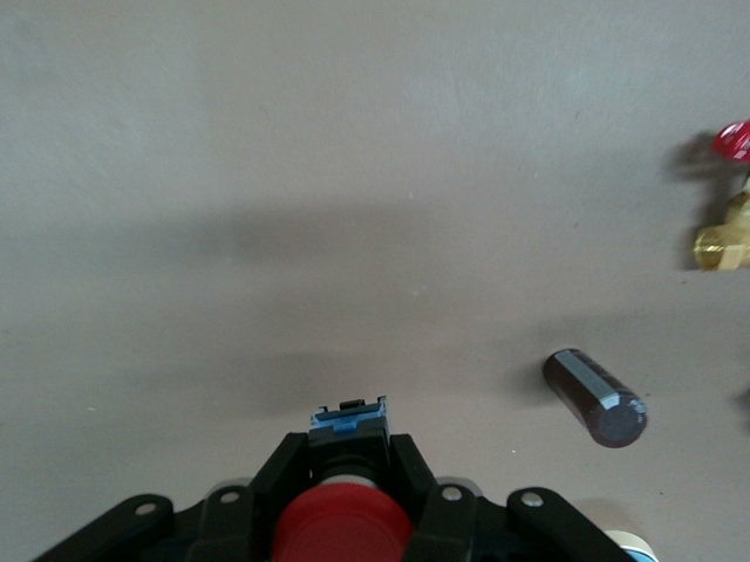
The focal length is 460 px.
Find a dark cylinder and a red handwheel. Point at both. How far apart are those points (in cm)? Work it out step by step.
Dark cylinder: pixel (607, 409), depth ≈ 21.3 cm
Red handwheel: pixel (349, 508), depth ≈ 11.1 cm
Gap in the image plane ≈ 11.5 cm
Depth gap = 21.3 - 11.1 = 10.2 cm
Total distance = √(gap in the image plane² + depth gap²) = √(11.5² + 10.2²) = 15.4 cm
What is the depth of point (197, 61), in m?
0.23
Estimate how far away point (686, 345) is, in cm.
26.8
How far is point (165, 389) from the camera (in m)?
0.29
